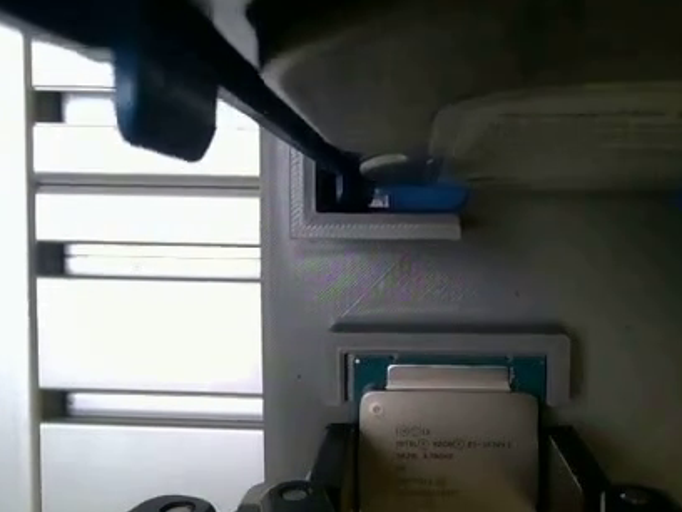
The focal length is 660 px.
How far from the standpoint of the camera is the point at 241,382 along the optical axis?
0.573 ft

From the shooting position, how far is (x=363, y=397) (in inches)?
5.93

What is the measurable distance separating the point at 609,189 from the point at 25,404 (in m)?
0.159

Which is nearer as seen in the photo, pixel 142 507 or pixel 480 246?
pixel 142 507

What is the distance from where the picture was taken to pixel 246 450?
0.176 meters

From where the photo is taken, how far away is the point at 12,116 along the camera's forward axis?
175mm

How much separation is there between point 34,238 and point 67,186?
0.054 feet

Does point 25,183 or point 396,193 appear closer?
point 396,193

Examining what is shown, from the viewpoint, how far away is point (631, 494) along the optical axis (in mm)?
104

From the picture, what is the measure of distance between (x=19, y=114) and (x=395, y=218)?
11.0cm

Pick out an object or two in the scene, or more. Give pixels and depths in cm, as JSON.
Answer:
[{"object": "cpu", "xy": [448, 471], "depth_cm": 14.5}]

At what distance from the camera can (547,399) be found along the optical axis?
149 mm

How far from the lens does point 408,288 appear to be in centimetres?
16.0

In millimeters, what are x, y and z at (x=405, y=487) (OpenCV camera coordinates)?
(14, 52, 146)

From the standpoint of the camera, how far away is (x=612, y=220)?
154mm

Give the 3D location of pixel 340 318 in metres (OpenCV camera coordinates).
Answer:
(0.000, 0.015, 0.162)

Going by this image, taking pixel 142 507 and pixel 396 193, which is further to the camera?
pixel 396 193

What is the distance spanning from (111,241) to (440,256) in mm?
86
